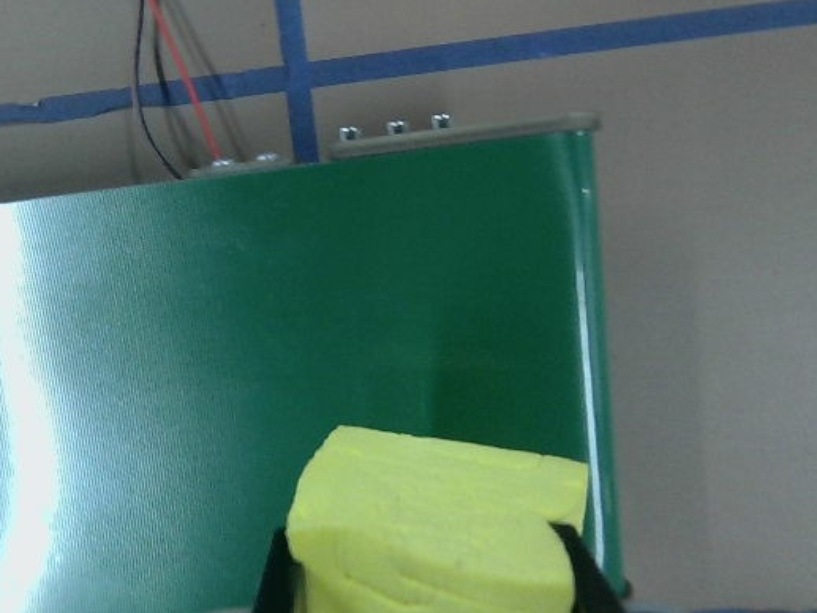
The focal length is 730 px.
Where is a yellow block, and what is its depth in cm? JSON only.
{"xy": [422, 539], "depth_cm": 14.1}
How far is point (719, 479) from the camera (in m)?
0.292
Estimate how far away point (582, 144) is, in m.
0.213
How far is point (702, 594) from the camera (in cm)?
29.8
